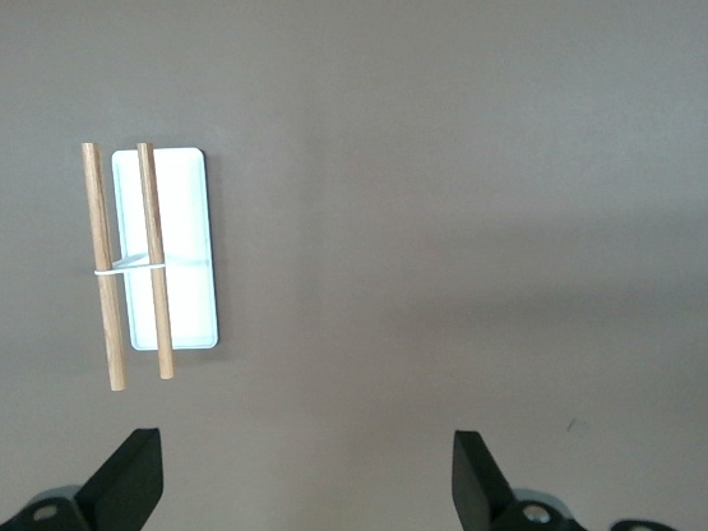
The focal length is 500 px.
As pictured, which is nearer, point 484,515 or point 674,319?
point 484,515

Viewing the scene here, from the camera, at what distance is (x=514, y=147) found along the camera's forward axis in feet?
1.937

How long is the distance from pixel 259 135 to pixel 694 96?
51.1cm

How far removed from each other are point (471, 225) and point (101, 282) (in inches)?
16.28

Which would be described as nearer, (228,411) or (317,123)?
(317,123)

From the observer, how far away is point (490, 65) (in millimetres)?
576

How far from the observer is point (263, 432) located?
632 mm

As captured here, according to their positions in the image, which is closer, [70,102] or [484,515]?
[484,515]

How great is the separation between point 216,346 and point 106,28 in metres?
0.391

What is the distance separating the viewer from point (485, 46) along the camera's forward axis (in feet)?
1.878

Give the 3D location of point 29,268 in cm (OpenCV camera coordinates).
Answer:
(-39.8, 0.4, 59.0)

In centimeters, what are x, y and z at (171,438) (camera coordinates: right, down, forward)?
(-23.7, 22.5, 62.9)

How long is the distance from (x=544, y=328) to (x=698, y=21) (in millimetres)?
392

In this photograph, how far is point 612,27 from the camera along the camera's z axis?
1.884ft

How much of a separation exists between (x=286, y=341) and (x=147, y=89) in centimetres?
33.9

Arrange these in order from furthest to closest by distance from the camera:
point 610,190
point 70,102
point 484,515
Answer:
point 610,190
point 70,102
point 484,515

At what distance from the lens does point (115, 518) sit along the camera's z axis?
0.119 metres

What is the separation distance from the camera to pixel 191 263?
0.590 meters

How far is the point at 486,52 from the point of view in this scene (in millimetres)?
573

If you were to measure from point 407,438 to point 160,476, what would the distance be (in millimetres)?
530

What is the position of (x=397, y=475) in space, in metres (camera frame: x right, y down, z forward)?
(0.057, 0.277, 0.648)

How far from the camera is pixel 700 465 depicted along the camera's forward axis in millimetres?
660

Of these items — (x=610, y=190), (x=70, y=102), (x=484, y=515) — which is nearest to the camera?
(x=484, y=515)
